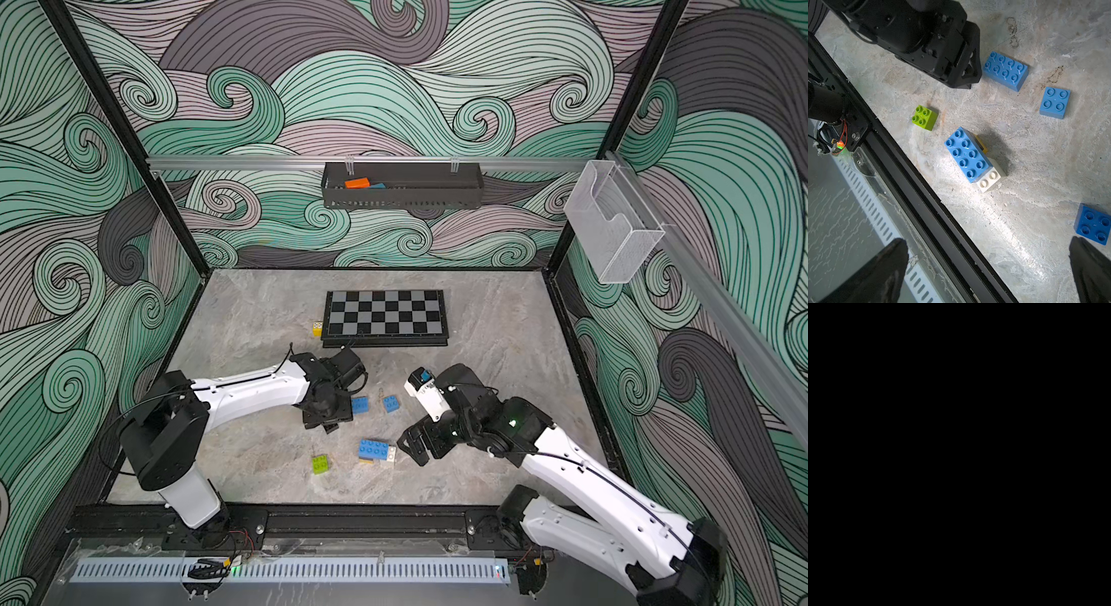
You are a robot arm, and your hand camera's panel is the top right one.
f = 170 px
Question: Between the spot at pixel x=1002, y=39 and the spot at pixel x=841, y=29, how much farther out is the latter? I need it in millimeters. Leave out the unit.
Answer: 187

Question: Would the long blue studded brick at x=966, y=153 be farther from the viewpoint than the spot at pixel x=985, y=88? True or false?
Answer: false

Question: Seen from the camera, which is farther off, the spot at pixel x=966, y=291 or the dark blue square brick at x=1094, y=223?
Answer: spot at pixel x=966, y=291

